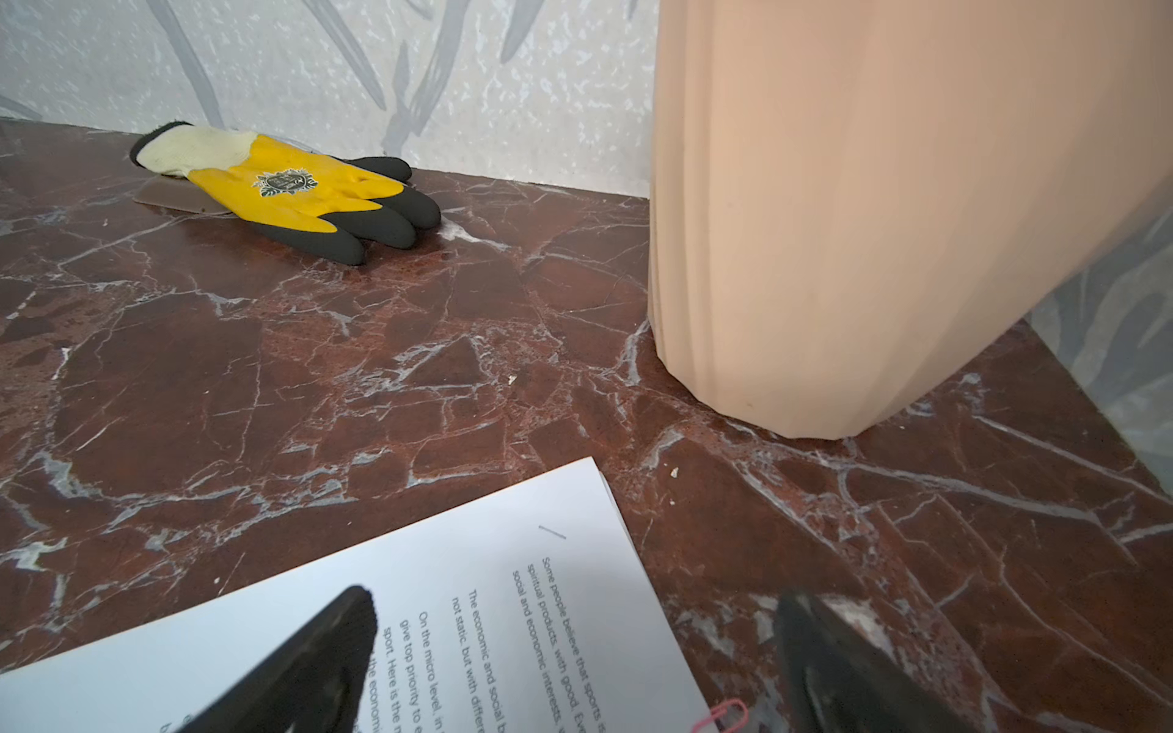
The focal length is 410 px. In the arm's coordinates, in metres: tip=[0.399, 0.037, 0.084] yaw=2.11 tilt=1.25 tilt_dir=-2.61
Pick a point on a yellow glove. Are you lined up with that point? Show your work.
Yellow glove: at (311, 200)
Spot straight below the gripper: (570, 680)
Error right in the picture ~ -0.208 m
Error up in the picture ~ 0.286 m
Picture right, in the arm's axes = (cos(yaw), sin(yaw)) = (cos(2.11), sin(2.11)) = (-0.513, 0.858)
Picture up, in the arm's axes = (-sin(yaw), cos(yaw)) = (-0.858, -0.513)
Move = error right * picture right + error up * picture up = -0.208 * (-0.513, 0.858) + 0.286 * (-0.858, -0.513) = (-0.139, -0.325) m
New position = tip + move = (0.399, 0.037) + (-0.139, -0.325) = (0.260, -0.288) m
Length of the move = sqrt((-0.139)**2 + (-0.325)**2) = 0.353 m
Lined up (within 0.02 m)? 0.353 >= 0.02, so no
